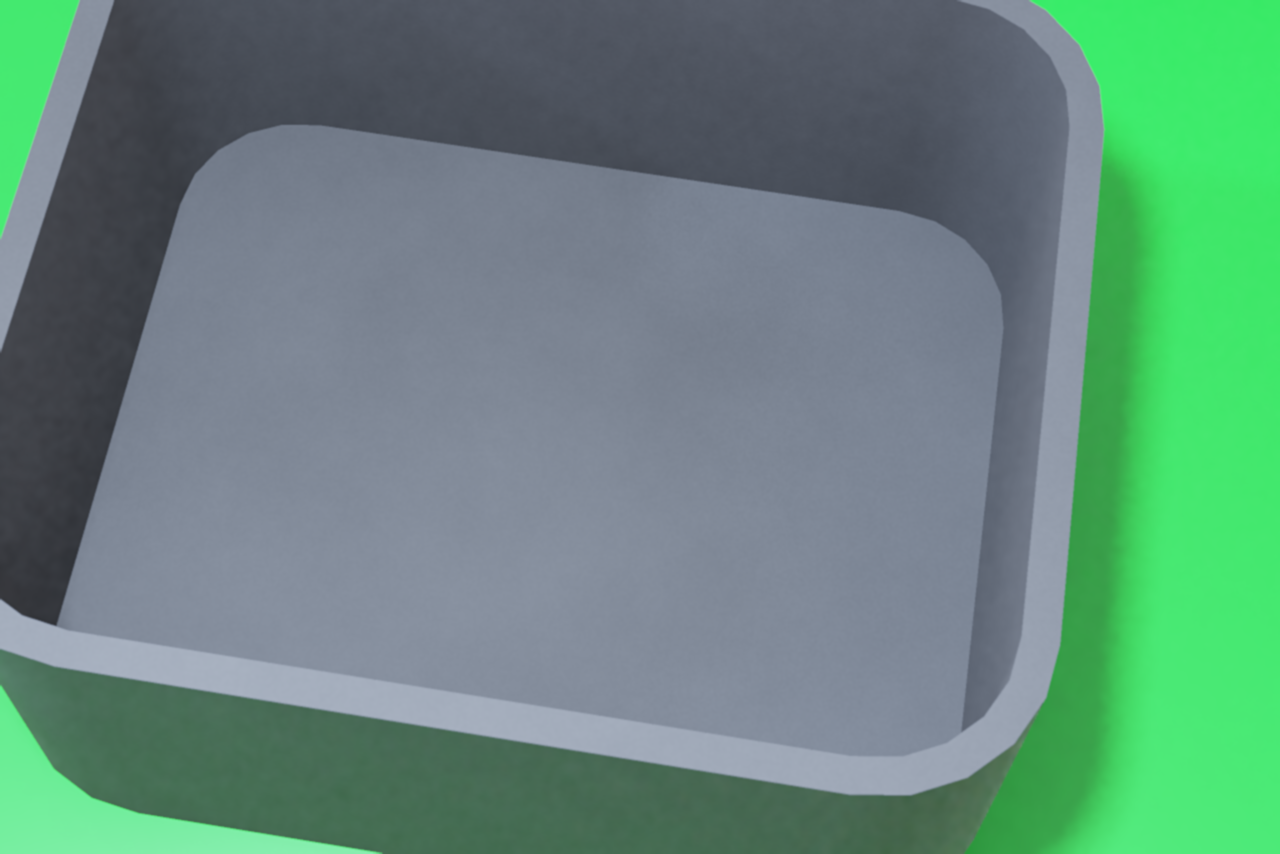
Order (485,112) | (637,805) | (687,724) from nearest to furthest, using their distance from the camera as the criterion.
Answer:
(637,805) < (687,724) < (485,112)

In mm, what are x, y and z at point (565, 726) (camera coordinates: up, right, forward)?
(-46, -11, 357)

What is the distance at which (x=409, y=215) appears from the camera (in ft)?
1.580

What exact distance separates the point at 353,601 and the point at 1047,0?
0.666ft

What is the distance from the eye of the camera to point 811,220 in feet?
1.585

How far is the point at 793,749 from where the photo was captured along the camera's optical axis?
1.169 feet

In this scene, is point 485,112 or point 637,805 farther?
point 485,112

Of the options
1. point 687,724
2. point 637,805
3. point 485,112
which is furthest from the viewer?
point 485,112

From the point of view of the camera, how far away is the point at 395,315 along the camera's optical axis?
0.471 metres

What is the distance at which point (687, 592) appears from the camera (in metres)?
0.445

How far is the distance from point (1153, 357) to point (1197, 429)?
18 mm

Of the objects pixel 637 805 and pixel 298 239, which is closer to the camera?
pixel 637 805

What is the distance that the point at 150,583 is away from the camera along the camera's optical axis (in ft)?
1.457

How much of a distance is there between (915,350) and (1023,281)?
3.2 centimetres

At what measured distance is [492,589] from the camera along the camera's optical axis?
44.5 centimetres

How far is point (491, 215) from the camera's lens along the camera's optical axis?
48.2cm

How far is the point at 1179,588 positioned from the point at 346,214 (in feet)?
0.598

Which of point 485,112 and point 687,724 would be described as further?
point 485,112

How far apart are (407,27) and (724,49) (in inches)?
2.45

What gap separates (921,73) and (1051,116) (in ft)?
0.100

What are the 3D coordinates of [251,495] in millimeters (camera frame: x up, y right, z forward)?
(-13, -75, 453)

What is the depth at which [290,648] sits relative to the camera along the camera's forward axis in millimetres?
439

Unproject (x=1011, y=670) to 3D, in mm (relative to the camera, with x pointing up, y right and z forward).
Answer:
(-38, 58, 365)
